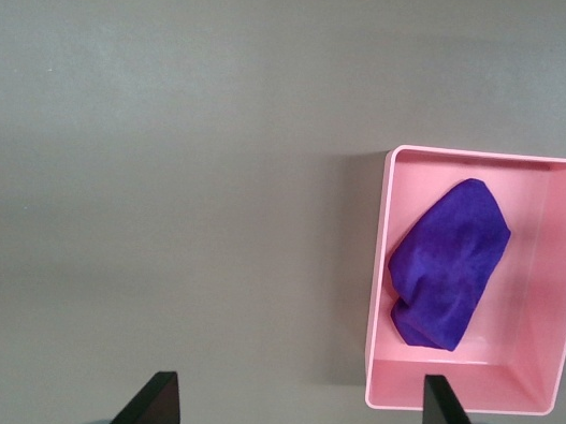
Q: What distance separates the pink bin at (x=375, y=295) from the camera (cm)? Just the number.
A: 51.0
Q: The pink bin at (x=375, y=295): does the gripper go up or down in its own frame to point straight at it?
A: down
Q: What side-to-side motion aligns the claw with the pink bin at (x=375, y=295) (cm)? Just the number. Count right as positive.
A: +6.5
